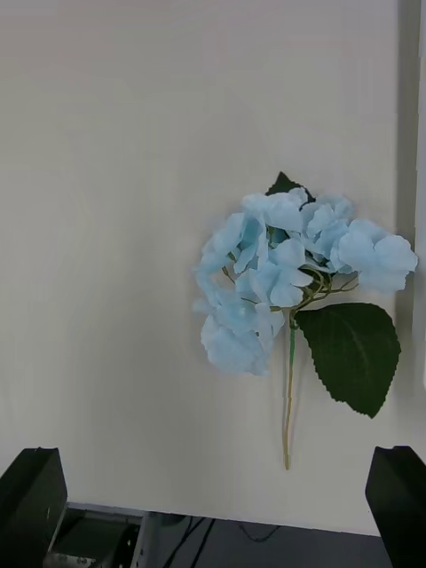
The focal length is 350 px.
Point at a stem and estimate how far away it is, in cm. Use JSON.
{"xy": [288, 383], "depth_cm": 34.7}
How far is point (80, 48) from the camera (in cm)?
31.0
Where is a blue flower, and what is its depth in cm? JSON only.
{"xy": [377, 259], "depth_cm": 26.8}
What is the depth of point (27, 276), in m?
0.381
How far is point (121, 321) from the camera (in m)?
0.371
